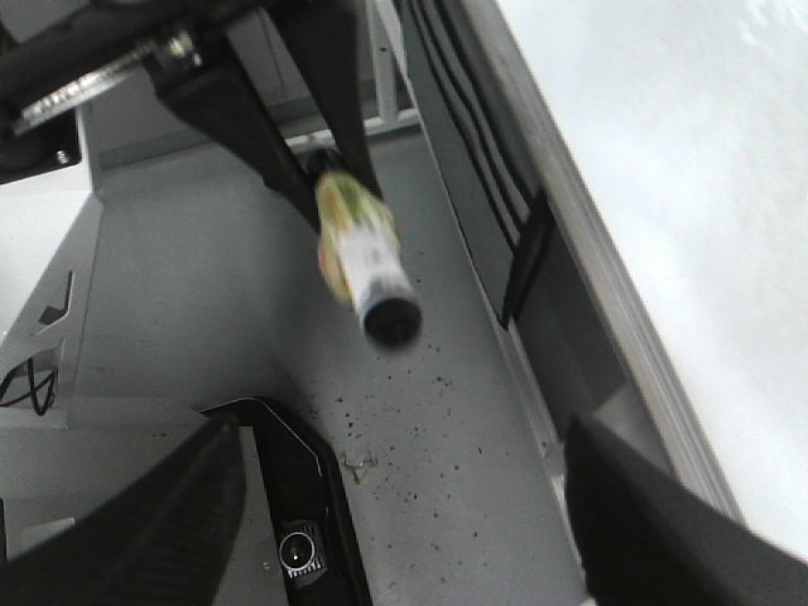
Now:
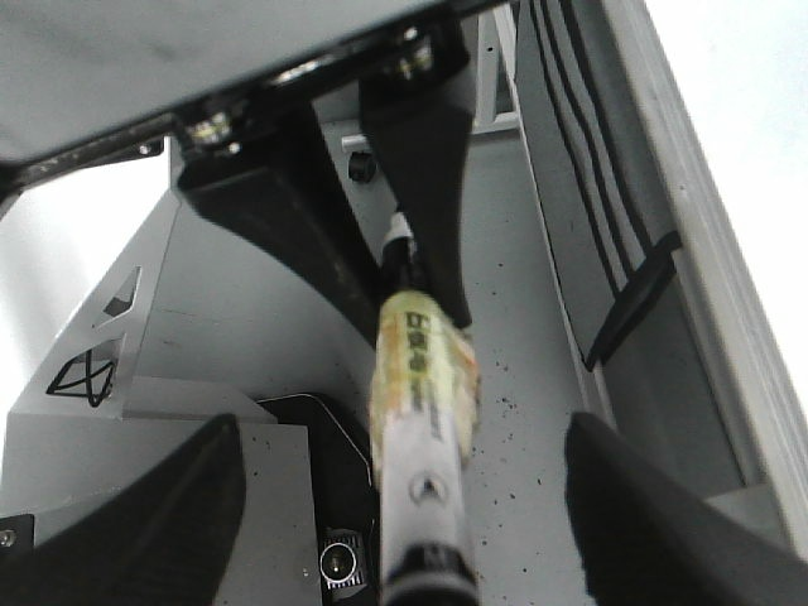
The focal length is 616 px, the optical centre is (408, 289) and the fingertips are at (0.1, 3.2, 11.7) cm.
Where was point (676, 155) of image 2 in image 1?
[526, 108]
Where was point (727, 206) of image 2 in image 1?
[567, 143]
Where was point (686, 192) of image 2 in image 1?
[537, 137]
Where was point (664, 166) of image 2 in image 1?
[519, 117]
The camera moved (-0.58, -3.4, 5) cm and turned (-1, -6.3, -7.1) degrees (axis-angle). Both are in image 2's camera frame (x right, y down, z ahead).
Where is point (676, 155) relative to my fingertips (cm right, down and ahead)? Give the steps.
Same point in image 1: (526, 108)
Lens distortion: small
Without the rotation = (526, 108) rotated by (1, 6.3, 7.1) degrees = (622, 112)
Disparity in x = 622 - 676 = -54 px
Pixels from centre = 622 - 408 = 214 px
Depth = (focal length * move right - pixels from centre * move ahead) / disparity = (616 * (-0.58) - 214 * 5) / (-54) = (-357.28 - 1070) / (-54) = -1427.28 / (-54) = 26.4 cm
Right of the camera = (x - centre x) * depth / focal length = (676 - 408) * 26.4 / 616 = 11.5 cm
Down from the camera = (y - centre y) * depth / focal length = (155 - 289) * 26.4 / 616 = -5.7 cm
From the fingertips = (right, down, depth) - fingertips = (11.5, -5.7, 26.4) - (0.1, 3.2, 11.7) = (11.4, -8.9, 14.7) cm
Would closing now pinch that exact spot? no
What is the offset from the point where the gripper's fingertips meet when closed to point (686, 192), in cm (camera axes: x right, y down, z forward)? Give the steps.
Same point in image 1: (537, 137)
Lens distortion: small
Without the rotation = (537, 137) rotated by (1, 6.3, 7.1) degrees = (630, 143)
Disparity in x = 630 - 686 = -56 px
Pixels from centre = 630 - 408 = 222 px
Depth = (focal length * move right - pixels from centre * move ahead) / disparity = (616 * (-0.58) - 222 * 5) / (-56) = (-357.28 - 1110) / (-56) = -1467.28 / (-56) = 26.2 cm
Right of the camera = (x - centre x) * depth / focal length = (686 - 408) * 26.2 / 616 = 11.8 cm
Down from the camera = (y - centre y) * depth / focal length = (192 - 289) * 26.2 / 616 = -4.1 cm
From the fingertips = (right, down, depth) - fingertips = (11.8, -4.1, 26.2) - (0.1, 3.2, 11.7) = (11.7, -7.3, 14.5) cm
Would closing now pinch that exact spot? no
